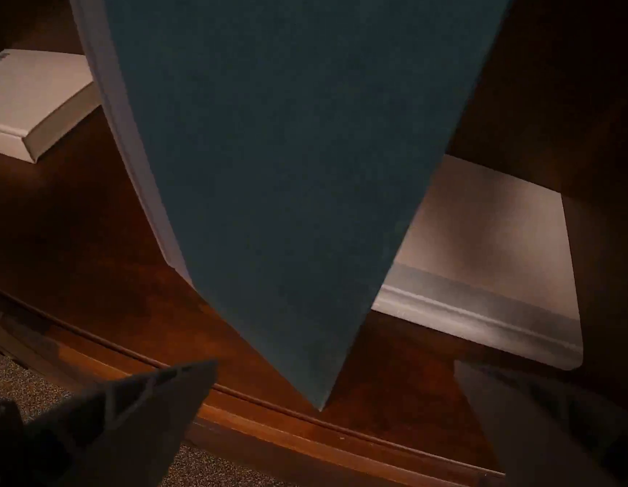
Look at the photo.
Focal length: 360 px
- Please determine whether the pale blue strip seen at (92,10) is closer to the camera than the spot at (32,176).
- yes
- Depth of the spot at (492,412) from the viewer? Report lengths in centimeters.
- 8.5 cm
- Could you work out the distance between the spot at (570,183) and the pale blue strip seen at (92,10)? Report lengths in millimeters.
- 398 mm
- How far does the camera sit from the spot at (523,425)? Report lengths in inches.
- 2.8 in
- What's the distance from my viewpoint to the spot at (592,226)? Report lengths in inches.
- 10.7 in
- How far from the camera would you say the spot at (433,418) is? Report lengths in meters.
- 0.218 m
